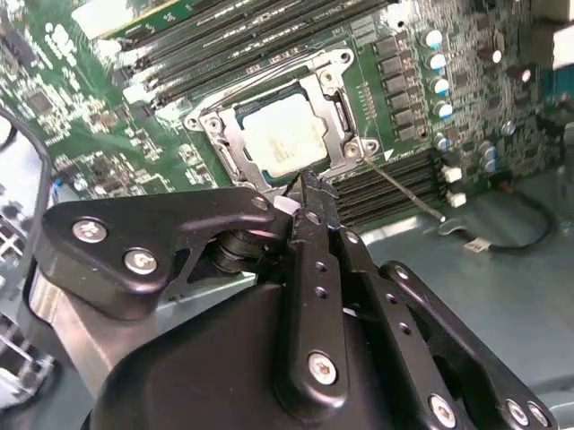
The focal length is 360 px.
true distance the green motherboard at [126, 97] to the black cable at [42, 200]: 7.7 cm
